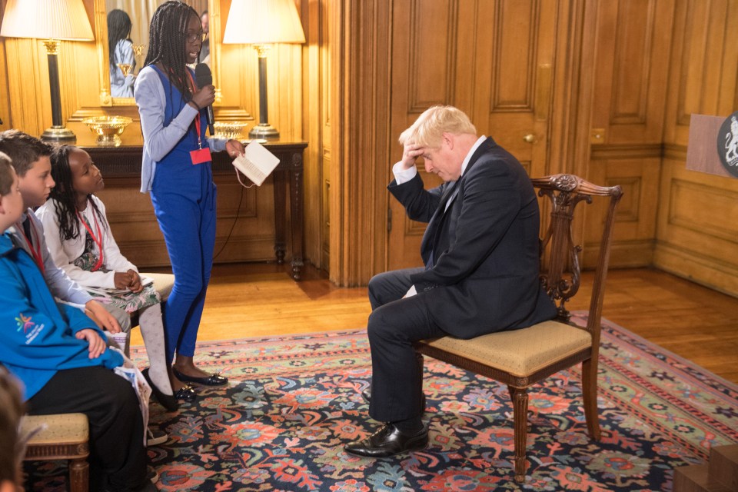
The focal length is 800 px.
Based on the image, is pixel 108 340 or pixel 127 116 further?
pixel 127 116

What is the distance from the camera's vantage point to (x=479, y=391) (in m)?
3.50

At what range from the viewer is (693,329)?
442 cm

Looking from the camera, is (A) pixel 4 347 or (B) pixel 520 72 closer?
(A) pixel 4 347

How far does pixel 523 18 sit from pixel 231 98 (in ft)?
6.64

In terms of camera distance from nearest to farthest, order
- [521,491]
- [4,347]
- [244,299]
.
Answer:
[4,347], [521,491], [244,299]

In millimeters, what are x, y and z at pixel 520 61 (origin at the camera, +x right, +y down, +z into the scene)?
(984, -1199, 5184)

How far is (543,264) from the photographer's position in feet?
18.1

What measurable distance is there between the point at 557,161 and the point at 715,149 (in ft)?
8.89

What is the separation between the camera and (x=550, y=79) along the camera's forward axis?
5.23 m

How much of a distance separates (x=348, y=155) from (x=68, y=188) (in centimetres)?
230

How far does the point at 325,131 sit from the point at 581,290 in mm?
1978

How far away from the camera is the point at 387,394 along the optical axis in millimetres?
2852

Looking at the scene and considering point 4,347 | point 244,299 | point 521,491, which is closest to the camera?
point 4,347

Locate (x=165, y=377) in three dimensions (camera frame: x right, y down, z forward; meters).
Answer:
(-0.81, 0.53, 3.18)

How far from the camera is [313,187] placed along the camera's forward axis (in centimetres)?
568

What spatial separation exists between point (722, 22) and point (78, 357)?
4515 mm

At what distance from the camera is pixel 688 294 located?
5125 mm

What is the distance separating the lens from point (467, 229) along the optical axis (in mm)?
2723

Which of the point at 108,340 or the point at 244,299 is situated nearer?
the point at 108,340

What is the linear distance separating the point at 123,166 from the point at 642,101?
11.6 ft

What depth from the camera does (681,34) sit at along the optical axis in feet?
17.8

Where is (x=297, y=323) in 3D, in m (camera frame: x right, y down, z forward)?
(-0.40, 0.43, 4.44)
